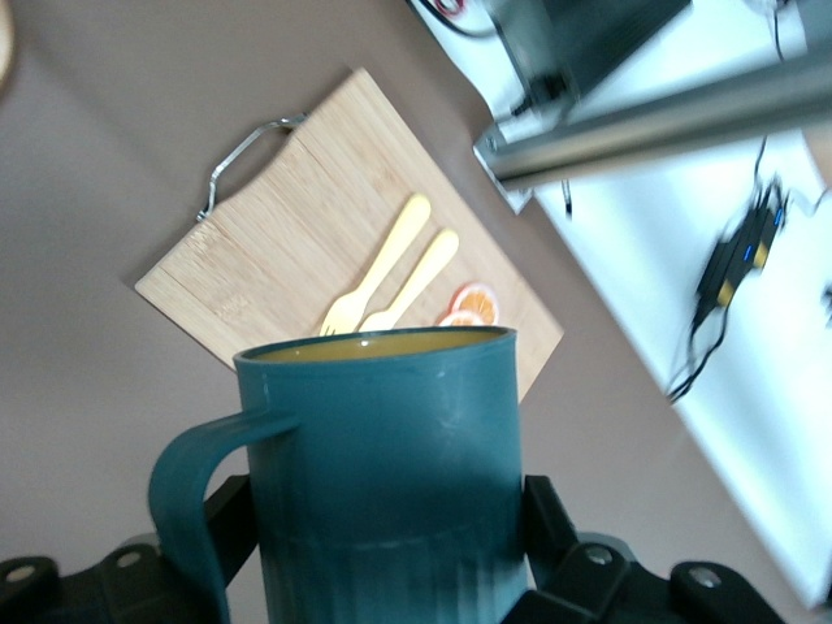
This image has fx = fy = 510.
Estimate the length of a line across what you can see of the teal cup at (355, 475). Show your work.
Actual size: about 8.5 cm
Edges: (152, 475), (520, 475)
Size in the image = 520 - 152 = 368 px
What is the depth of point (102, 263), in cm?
32.0
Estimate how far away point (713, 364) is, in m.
0.762
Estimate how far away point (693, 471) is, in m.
0.738
